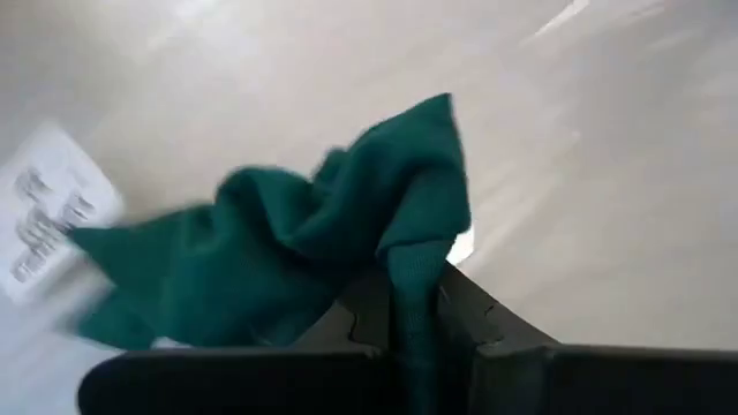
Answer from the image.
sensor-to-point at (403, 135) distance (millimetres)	95
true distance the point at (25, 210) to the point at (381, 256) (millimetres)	127
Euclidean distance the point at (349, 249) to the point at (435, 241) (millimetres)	25
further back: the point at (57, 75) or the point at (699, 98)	point at (699, 98)
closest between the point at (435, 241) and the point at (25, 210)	point at (435, 241)
